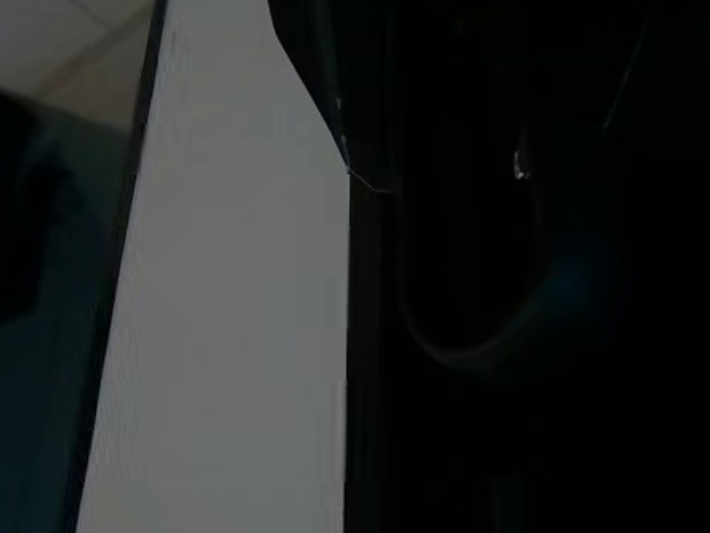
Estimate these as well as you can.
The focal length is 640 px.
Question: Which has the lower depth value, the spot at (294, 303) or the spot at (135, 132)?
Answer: the spot at (294, 303)

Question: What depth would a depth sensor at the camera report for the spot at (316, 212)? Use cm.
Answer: about 48.7 centimeters

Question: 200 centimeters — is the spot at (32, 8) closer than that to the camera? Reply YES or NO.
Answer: YES

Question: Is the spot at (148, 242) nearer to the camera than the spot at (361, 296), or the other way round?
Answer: the spot at (361, 296)

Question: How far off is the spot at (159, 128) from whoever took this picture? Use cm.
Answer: about 67.8 centimeters

